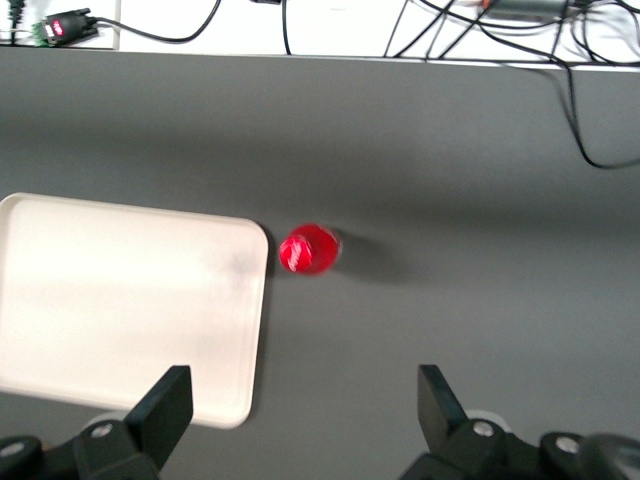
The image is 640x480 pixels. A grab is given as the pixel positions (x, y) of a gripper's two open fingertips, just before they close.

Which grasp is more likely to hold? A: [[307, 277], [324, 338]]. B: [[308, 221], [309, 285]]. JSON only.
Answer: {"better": "B", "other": "misses"}

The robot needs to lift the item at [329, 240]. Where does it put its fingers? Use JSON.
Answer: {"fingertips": [[300, 221], [317, 282]]}

